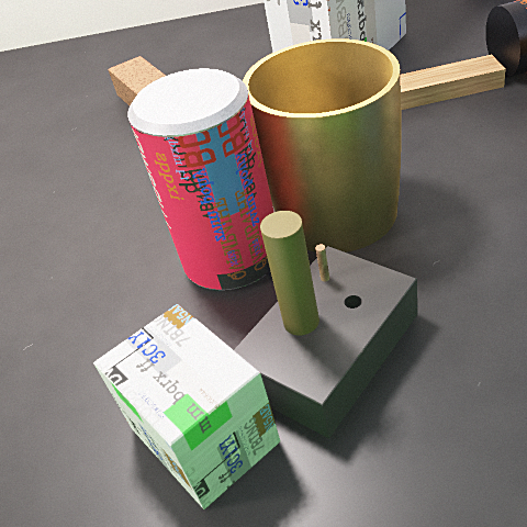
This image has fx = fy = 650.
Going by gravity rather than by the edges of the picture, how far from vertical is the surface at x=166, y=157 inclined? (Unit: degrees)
0
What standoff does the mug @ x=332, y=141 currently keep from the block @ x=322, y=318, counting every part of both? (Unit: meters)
0.022
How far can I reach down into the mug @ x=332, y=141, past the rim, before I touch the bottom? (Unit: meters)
0.102
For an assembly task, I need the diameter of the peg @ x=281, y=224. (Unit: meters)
0.019
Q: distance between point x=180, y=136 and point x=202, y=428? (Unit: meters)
0.146
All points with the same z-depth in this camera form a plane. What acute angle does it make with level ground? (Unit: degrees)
48
